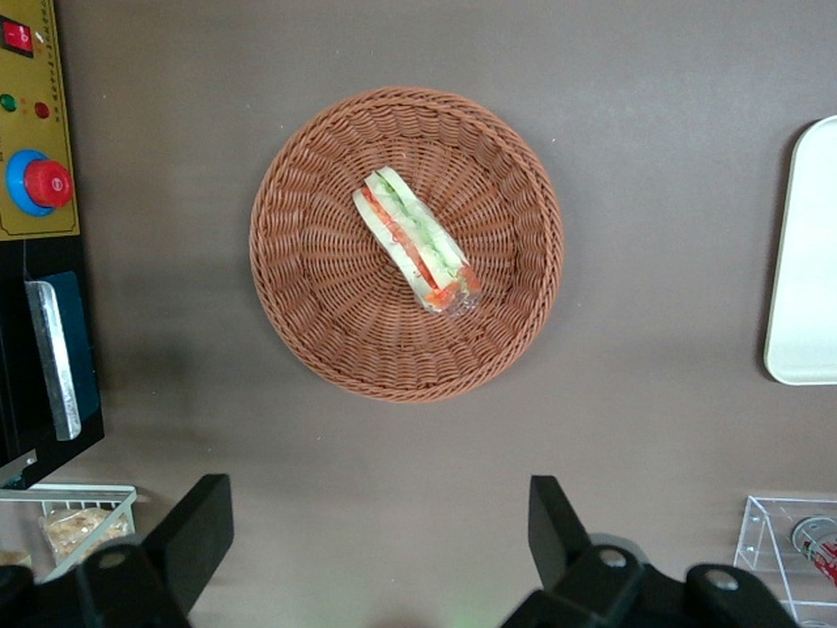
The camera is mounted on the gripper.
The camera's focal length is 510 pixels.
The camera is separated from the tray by 496 mm.
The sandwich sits 425 mm from the camera.
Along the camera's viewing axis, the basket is 527 mm out.
